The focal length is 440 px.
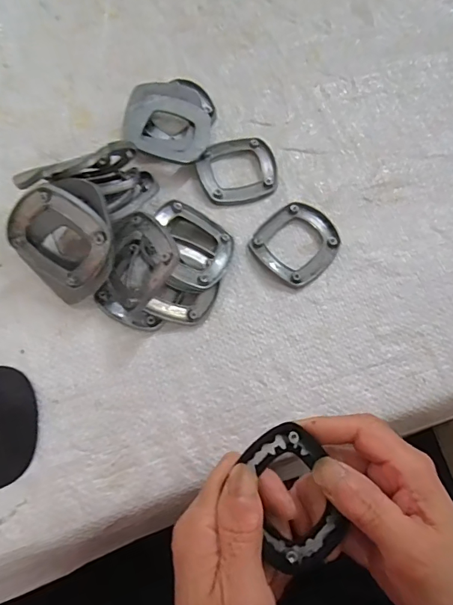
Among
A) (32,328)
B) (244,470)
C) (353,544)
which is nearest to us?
(244,470)

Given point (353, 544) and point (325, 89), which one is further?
point (325, 89)

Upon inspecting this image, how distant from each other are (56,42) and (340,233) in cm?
30.0

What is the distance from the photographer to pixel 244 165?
13.79 inches

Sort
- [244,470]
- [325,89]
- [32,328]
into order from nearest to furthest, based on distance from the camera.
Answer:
1. [244,470]
2. [32,328]
3. [325,89]

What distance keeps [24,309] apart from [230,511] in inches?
7.83

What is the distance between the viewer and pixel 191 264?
0.305 m

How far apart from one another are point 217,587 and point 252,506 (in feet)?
0.114

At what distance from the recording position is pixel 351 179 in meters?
0.348

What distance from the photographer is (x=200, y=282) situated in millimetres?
296

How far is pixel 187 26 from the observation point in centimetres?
40.3

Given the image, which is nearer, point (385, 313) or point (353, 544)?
point (353, 544)

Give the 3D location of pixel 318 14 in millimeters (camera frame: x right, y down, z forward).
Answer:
(86, -270, 414)

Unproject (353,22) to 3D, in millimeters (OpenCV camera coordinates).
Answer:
(119, -261, 411)

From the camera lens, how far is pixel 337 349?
0.303m

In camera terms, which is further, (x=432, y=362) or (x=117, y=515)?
(x=432, y=362)

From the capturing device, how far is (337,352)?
30.2 centimetres

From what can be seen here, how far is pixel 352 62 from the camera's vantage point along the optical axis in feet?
1.295

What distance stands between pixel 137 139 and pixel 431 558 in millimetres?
319

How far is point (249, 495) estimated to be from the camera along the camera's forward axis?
7.89 inches

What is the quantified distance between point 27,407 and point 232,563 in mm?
162

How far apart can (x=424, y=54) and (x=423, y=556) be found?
1.331 ft

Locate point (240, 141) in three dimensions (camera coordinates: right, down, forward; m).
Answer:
(0.011, -0.131, 0.356)
